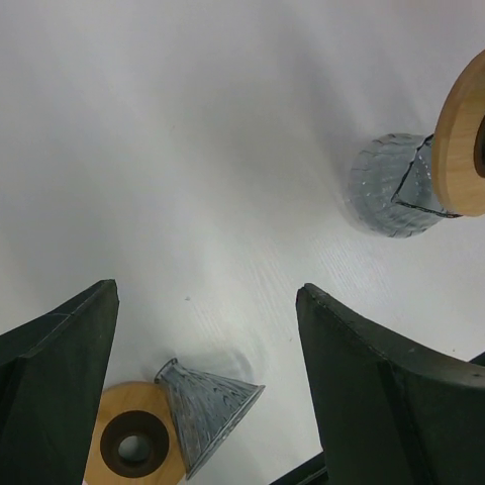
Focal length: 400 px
Lining my fingers up with the round wooden collar at (476, 154) takes a sideways move of 18.8 cm right.
Along where the gripper points, the separation between its tips and the round wooden collar at (476, 154) is 14.3 cm.
